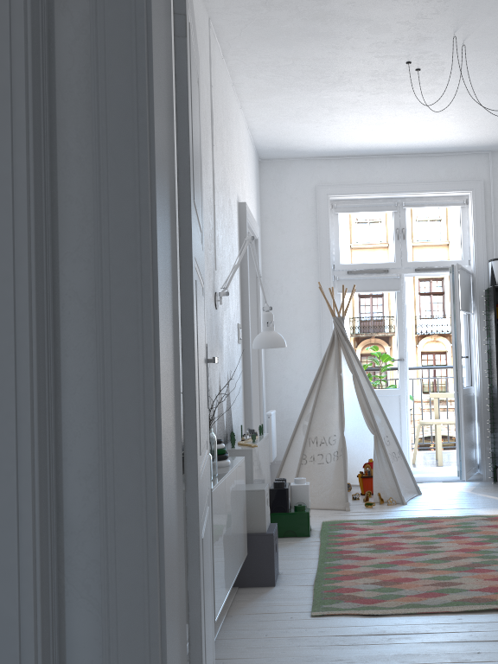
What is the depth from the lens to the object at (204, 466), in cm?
281.3
